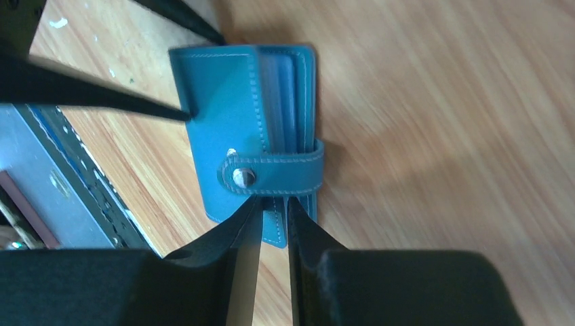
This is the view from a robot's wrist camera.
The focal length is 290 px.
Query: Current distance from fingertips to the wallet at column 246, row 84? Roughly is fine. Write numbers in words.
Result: Six centimetres.
